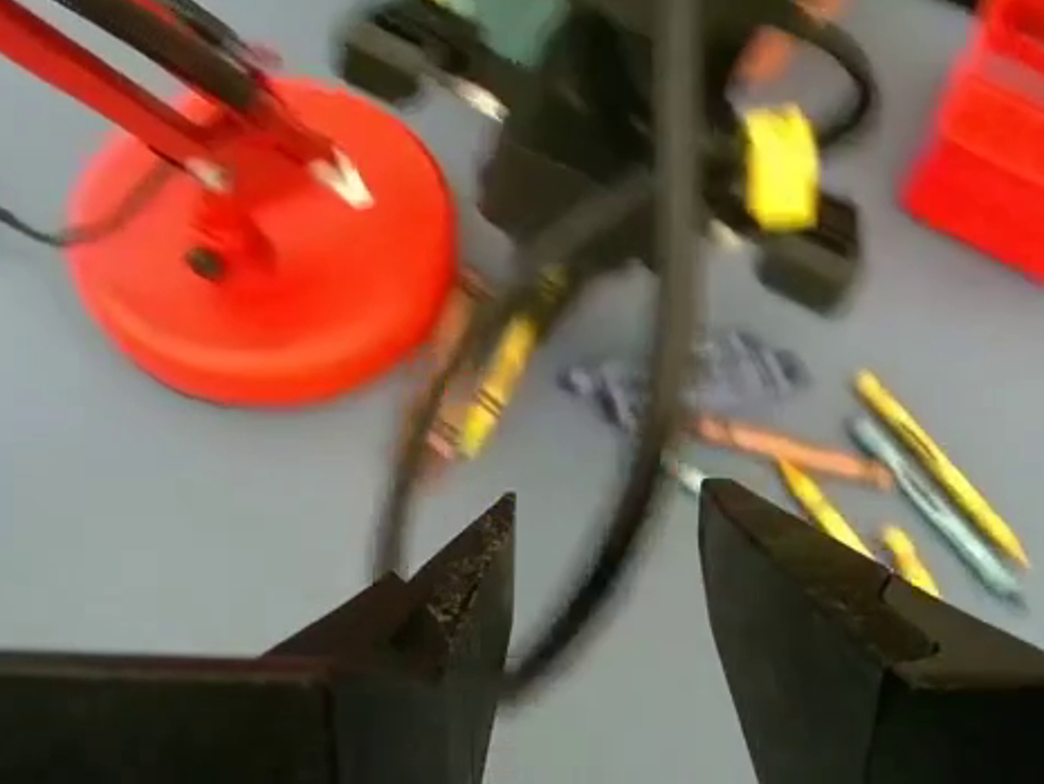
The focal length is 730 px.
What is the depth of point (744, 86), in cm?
39.4
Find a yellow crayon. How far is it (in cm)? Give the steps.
Position in the image: (872, 392)
Edge pixels: (857, 374), (1027, 563)
Span in the image = √((1027 − 857)² + (563 − 374)²) = 254 px
Physical span ≈ 9.8 cm
Depth = focal length × physical span ÷ span in the image = 730 × 9.8 ÷ 254 = 28.2 cm
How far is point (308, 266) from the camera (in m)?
0.273
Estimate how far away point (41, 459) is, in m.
0.251
